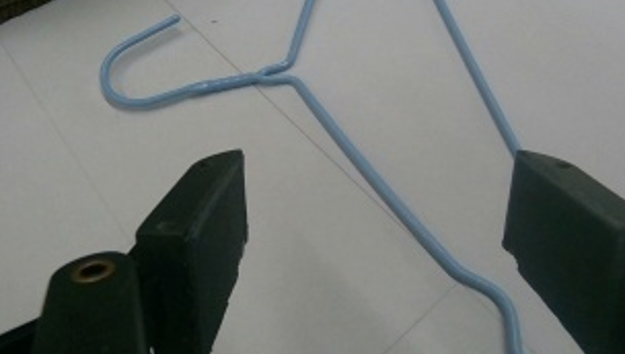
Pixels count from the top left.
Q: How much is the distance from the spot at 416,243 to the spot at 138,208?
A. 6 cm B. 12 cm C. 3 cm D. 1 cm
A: B. 12 cm
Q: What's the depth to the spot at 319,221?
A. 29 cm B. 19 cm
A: B. 19 cm
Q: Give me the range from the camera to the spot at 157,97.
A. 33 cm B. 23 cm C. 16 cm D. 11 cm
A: B. 23 cm
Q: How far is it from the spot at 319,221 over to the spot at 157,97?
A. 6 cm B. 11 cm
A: B. 11 cm
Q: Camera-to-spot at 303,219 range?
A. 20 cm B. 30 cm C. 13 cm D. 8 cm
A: A. 20 cm
